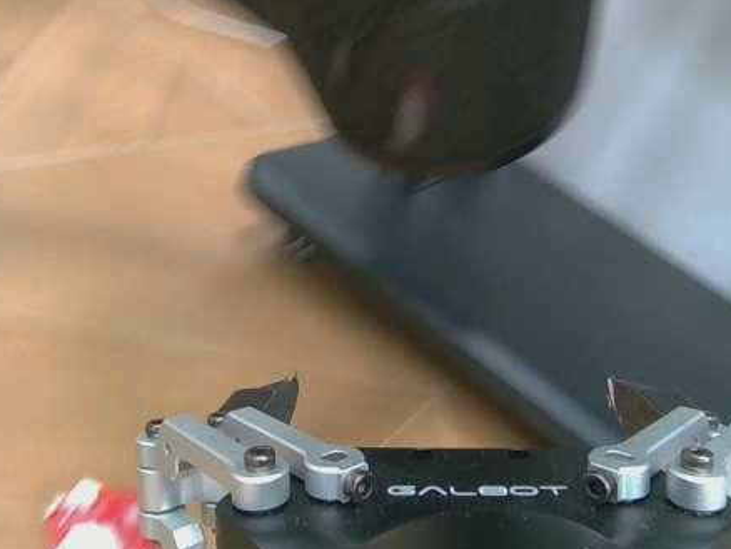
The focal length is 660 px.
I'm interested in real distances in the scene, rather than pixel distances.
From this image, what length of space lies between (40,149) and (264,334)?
0.30 meters

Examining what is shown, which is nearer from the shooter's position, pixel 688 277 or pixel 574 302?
pixel 574 302

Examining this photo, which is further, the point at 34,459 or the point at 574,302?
the point at 574,302

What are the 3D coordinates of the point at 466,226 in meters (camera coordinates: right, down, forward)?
(0.102, -0.049, 0.651)

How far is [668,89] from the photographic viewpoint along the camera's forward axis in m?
0.74

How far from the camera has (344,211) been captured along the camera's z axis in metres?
0.59

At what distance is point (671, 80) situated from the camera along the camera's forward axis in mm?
739

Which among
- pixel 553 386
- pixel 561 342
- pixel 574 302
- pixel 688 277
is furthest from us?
pixel 688 277

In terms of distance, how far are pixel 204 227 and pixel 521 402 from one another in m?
0.35

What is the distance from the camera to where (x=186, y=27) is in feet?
3.34

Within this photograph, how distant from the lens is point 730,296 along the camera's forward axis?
2.477 feet

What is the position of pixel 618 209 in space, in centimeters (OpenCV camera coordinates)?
(32.7, -8.4, 81.6)

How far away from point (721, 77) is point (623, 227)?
209 mm

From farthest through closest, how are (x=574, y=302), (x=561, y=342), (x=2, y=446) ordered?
1. (x=574, y=302)
2. (x=561, y=342)
3. (x=2, y=446)

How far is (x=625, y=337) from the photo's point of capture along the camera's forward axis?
1.936ft

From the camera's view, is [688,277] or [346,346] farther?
[688,277]

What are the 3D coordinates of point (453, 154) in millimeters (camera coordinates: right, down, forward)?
(50, -68, 363)

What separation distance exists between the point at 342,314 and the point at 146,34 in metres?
0.58

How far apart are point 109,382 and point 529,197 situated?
49.4 cm

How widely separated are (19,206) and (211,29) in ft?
1.87

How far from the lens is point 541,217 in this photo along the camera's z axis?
0.73m

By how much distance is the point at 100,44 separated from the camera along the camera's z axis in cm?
87.8

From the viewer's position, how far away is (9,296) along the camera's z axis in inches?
20.08
